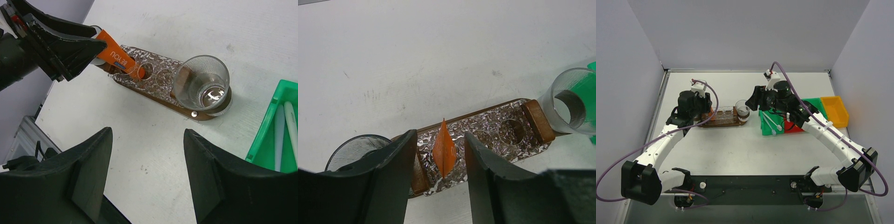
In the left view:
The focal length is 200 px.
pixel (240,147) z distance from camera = 0.364 m.
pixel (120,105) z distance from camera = 0.513 m.
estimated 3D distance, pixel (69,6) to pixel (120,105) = 0.410 m.
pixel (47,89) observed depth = 0.719 m.
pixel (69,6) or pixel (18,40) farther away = Pixel (69,6).
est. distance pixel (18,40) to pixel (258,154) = 0.406 m.
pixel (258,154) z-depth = 0.343 m.
